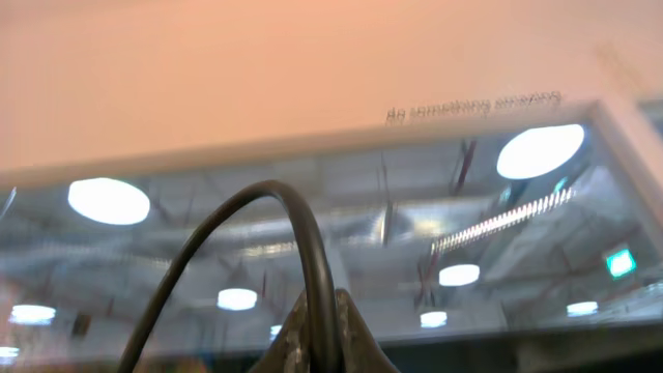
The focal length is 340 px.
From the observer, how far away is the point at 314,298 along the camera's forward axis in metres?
0.076

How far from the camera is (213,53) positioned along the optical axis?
0.353m

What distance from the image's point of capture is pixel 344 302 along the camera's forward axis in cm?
8.2

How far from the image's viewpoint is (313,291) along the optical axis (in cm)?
7.8
